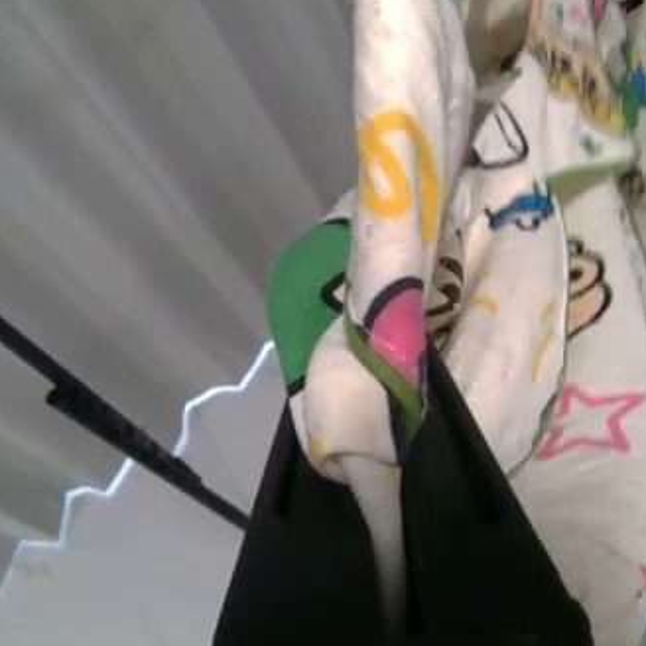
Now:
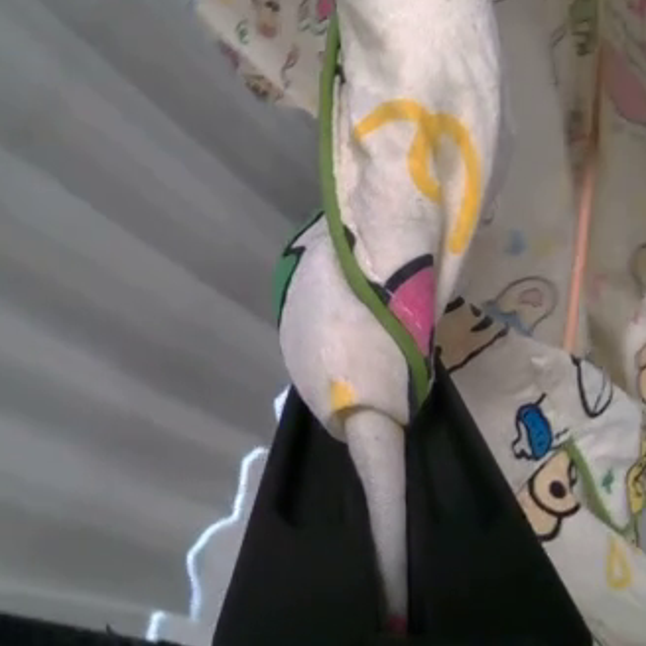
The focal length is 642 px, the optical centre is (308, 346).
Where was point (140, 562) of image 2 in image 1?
[150, 395]
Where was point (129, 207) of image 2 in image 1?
[269, 78]
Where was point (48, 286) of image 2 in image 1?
[172, 122]
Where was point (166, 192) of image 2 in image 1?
[306, 77]
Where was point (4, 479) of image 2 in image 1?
[70, 276]
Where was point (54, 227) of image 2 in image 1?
[199, 70]
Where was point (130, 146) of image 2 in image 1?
[294, 22]
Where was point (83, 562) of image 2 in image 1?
[105, 374]
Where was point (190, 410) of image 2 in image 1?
[244, 282]
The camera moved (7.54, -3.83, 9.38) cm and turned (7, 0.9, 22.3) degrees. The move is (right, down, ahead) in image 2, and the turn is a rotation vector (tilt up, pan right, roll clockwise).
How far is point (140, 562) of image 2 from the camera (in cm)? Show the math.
Match in image 1: (150, 395)
Lens distortion: small
With the camera's turn undone = (150, 395) rotated by (-7, -0.9, -22.3) degrees = (182, 534)
Parallax in x = 182 - 140 = 42 px
Pixels from centre = 182 - 308 = -126 px
Depth = (focal length · move right - pixels from centre · move ahead) / parallax = (642 · 7.54 - (-126) · 9.38) / 42 = (4840.68 - (-1181.88)) / 42 = 6022.56 / 42 = 143.4 cm
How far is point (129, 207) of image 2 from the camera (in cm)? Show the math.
Match in image 1: (269, 78)
Lens distortion: small
With the camera's turn undone = (269, 78) rotated by (-7, -0.9, -22.3) degrees = (180, 199)
Parallax in x = 180 - 129 = 51 px
Pixels from centre = 180 - 308 = -128 px
Depth = (focal length · move right - pixels from centre · move ahead) / parallax = (642 · 7.54 - (-128) · 9.38) / 51 = (4840.68 - (-1200.64)) / 51 = 6041.32 / 51 = 118.5 cm
